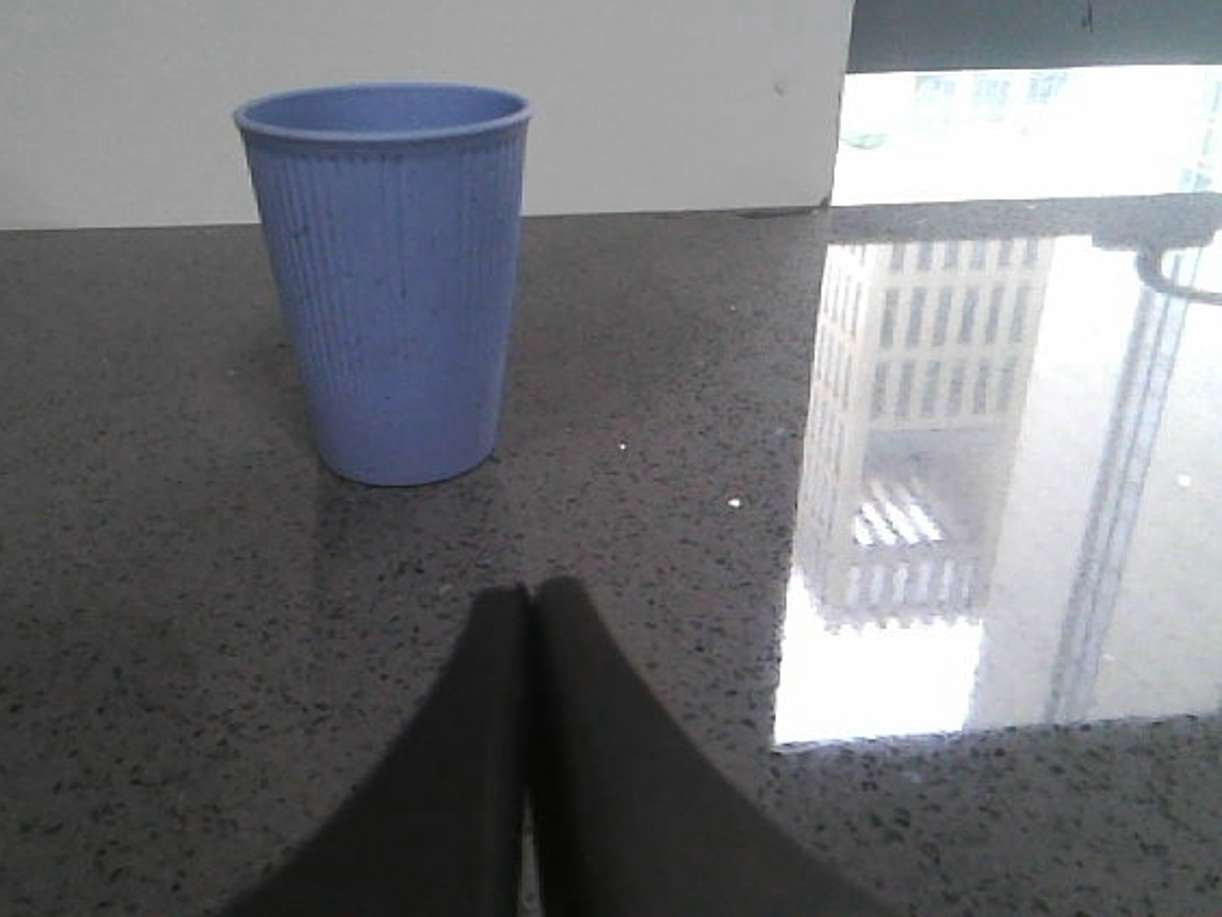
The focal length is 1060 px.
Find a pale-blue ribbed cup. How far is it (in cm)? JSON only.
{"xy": [386, 181], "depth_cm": 26.4}
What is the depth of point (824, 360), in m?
0.401
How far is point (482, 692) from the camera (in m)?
0.089
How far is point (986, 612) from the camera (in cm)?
25.8
